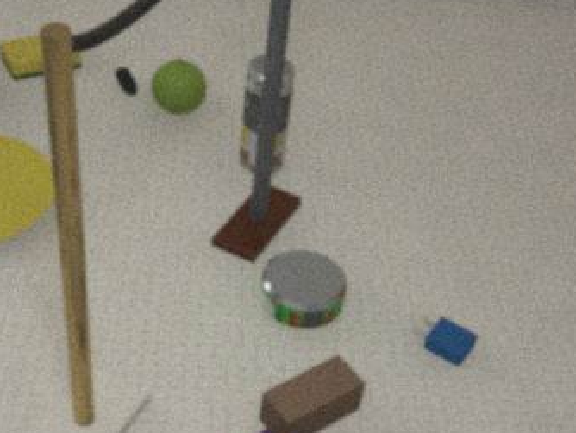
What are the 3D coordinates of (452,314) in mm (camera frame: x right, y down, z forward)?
(168, 100, 960)

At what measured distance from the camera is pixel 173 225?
1.020 m

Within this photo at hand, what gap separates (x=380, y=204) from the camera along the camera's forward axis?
3.552 ft

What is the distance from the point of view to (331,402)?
2.666ft

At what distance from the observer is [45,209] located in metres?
0.991

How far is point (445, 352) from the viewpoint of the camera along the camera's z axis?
902 millimetres

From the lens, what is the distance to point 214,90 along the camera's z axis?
122.3 cm

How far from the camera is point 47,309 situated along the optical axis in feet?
2.980

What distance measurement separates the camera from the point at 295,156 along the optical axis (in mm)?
1135

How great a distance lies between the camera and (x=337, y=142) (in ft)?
3.823
